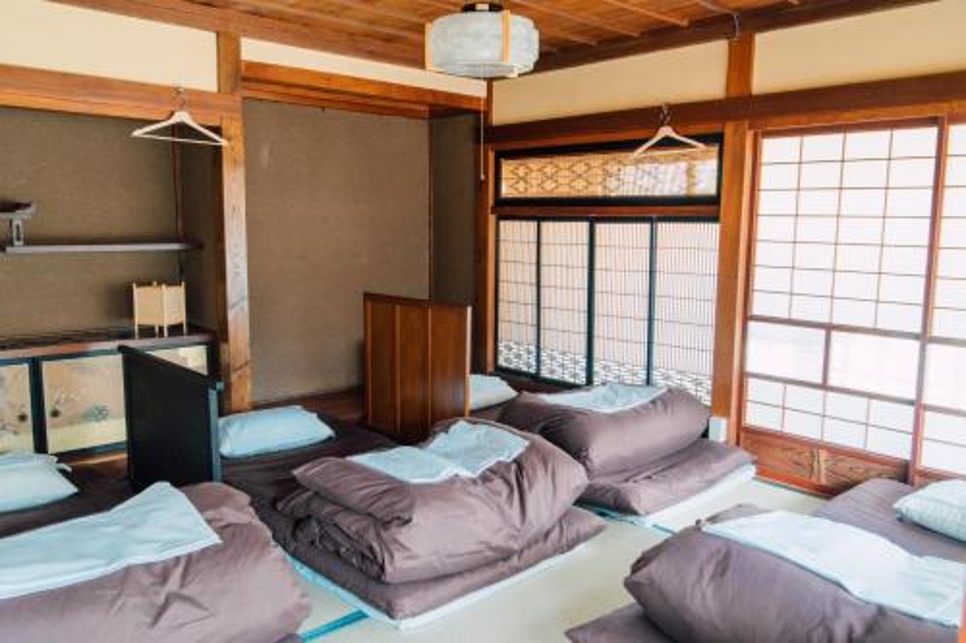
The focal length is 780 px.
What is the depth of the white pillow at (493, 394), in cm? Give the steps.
Opposite edges: (469, 392), (517, 392)
Physical size ≈ 33.4 cm
Size in the image = 517 − 469 = 48 px
Distance from the camera = focal length × physical size ÷ size in the image = 780 × 33.4 ÷ 48 = 542.8 cm
